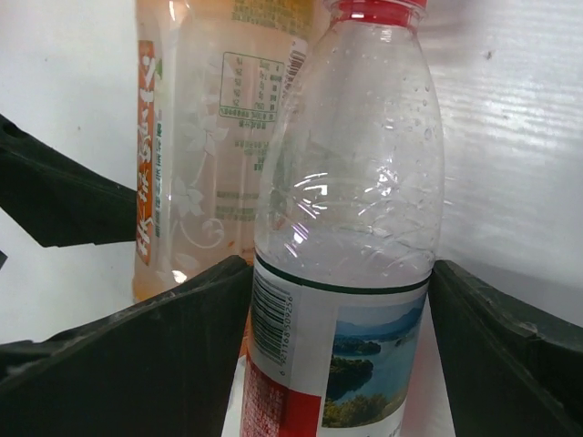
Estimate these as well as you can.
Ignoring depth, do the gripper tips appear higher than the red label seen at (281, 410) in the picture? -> Yes.
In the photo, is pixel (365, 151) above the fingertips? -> Yes.
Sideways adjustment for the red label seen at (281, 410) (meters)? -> The left/right displacement of the red label seen at (281, 410) relative to the tool tip is 0.017 m to the left.
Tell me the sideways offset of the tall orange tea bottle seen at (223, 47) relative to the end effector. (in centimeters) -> I need to move sideways to line up with the tall orange tea bottle seen at (223, 47), and the move is 3.9 cm to the left.
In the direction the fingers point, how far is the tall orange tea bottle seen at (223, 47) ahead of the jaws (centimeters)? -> Along where the gripper points, the separation between its tips and the tall orange tea bottle seen at (223, 47) is 4.9 cm.
